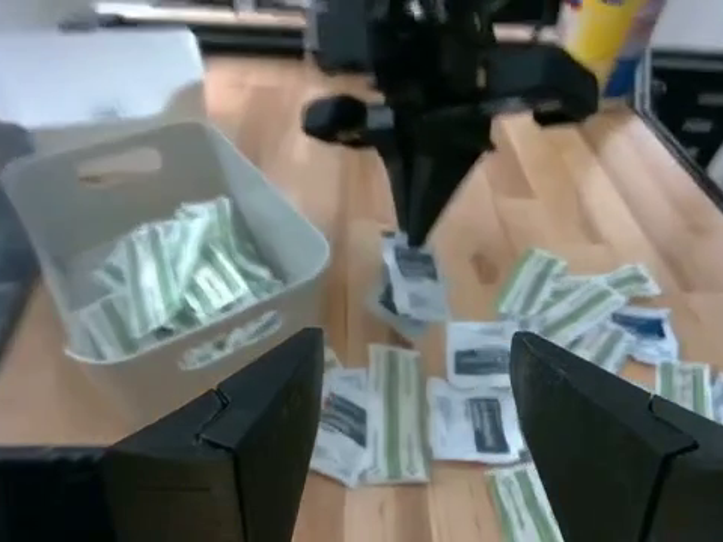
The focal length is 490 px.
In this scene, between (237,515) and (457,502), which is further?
(457,502)

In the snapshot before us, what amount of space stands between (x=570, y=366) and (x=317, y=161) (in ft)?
1.41

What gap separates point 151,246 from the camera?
0.34 meters

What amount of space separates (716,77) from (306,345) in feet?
2.65

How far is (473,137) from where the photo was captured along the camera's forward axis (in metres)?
0.29

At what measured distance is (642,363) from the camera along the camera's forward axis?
12.53 inches

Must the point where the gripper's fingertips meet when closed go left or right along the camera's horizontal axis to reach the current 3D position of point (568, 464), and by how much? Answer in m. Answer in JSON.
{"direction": "right", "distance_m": 0.021}

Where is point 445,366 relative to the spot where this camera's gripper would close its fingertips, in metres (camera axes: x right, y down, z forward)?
(0.040, 0.042, 0.205)

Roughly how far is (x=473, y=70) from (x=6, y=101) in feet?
1.49

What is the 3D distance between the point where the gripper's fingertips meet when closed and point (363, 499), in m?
0.18

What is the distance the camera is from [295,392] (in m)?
0.08

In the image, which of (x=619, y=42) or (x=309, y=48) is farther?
(x=309, y=48)

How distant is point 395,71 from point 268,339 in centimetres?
16.9

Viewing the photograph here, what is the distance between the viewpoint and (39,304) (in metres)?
0.35

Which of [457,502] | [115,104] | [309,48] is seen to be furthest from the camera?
[309,48]

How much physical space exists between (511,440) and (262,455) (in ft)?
0.81

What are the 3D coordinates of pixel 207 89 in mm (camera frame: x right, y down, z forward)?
(-185, -218, 594)

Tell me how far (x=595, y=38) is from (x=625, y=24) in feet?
0.10

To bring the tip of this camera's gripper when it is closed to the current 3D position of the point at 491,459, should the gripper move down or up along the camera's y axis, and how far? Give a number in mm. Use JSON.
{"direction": "down", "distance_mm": 85}

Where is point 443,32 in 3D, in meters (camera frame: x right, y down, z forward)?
(0.046, -0.132, 0.269)

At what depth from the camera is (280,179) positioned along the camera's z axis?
46.3cm

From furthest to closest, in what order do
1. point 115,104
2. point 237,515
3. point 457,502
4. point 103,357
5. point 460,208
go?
point 115,104 > point 460,208 > point 103,357 > point 457,502 > point 237,515

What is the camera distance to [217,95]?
58.6cm

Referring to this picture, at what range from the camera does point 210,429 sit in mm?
63

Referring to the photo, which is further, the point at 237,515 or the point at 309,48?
the point at 309,48

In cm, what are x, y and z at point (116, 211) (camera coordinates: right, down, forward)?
(-18.5, -4.5, 37.6)

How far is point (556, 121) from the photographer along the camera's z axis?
274 millimetres
